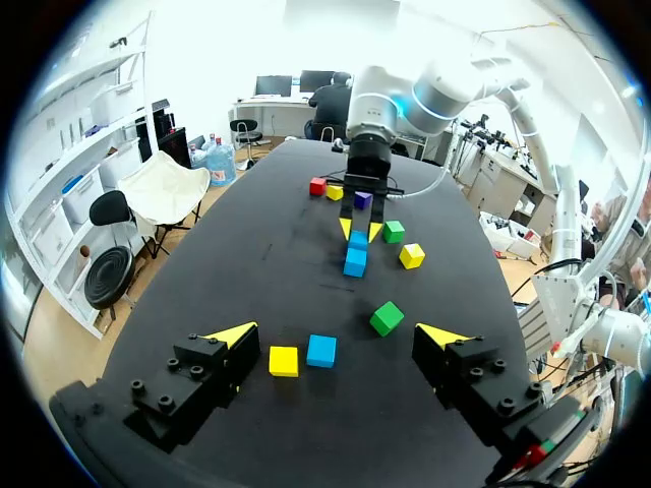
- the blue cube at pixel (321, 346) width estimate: 29 mm
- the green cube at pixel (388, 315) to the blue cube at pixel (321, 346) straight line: 93 mm
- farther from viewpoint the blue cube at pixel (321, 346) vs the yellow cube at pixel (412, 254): The yellow cube
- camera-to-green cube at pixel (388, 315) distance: 260 mm
